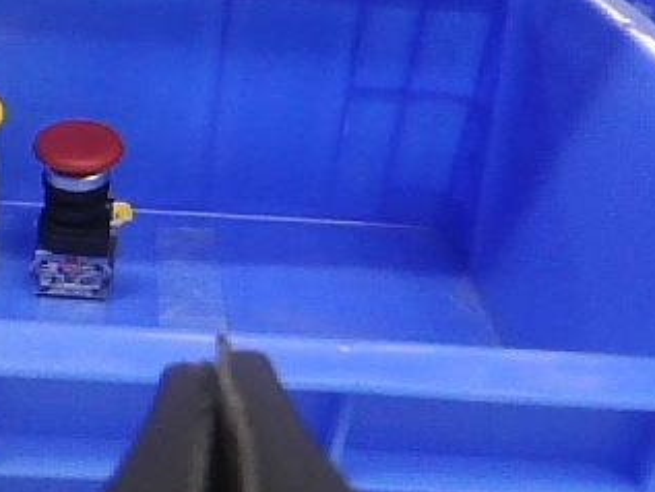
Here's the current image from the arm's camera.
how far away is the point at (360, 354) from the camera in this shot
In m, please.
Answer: Roughly 0.194 m.
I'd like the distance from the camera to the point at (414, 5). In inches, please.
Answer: About 18.8 in from the camera.
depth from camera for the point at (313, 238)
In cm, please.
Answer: Looks like 52.2 cm.
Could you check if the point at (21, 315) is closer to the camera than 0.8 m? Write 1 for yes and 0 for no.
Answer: 1
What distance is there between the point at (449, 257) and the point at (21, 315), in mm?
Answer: Close to 215 mm.
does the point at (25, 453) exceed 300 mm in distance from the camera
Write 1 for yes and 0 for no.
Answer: 0
